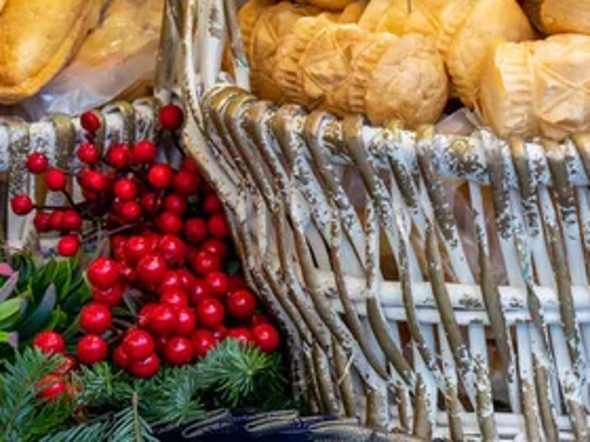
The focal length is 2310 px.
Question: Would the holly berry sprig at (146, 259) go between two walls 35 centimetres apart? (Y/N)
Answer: Y.

